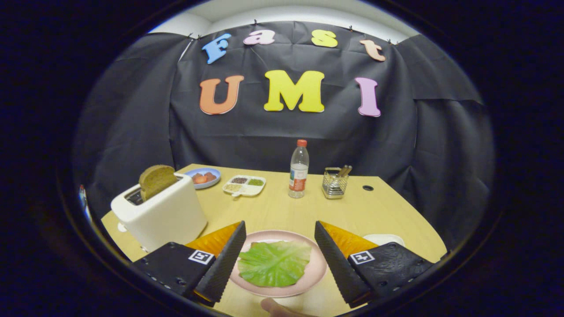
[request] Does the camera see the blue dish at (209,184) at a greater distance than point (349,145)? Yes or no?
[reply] no
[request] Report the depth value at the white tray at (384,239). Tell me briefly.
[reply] Close to 24.4 cm.
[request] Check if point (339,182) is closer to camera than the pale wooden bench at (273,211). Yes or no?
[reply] no
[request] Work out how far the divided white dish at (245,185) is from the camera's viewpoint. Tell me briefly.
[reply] Around 56.2 cm.
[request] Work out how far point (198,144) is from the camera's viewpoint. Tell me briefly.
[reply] Its depth is about 82.3 cm.
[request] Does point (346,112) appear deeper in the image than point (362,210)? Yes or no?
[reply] yes
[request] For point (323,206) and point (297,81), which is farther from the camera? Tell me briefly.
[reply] point (297,81)
